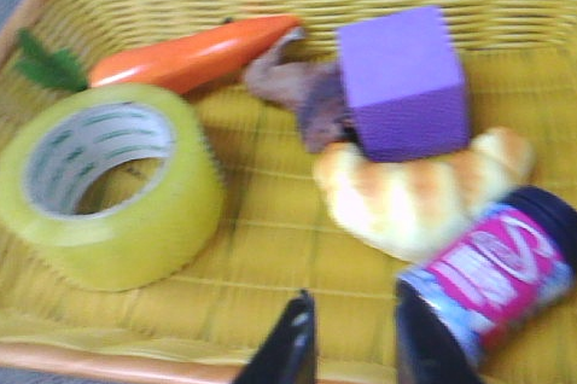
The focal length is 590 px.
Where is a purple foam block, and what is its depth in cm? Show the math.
Pixel: (403, 82)
Opposite edges: (345, 101), (464, 72)
Apparent size = √((464 - 345)² + (101 - 72)²) = 122 px
True size ≈ 6.2 cm
Depth = focal length × true size / apparent size = 590 × 6.2 / 122 = 30.0 cm
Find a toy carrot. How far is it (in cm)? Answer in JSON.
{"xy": [193, 51], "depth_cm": 38.2}
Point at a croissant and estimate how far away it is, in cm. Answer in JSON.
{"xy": [423, 192], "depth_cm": 28.4}
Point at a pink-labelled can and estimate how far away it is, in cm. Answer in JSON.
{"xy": [501, 269], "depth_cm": 24.4}
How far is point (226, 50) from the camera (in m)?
0.383
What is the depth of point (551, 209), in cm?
25.3
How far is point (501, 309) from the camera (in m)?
0.238
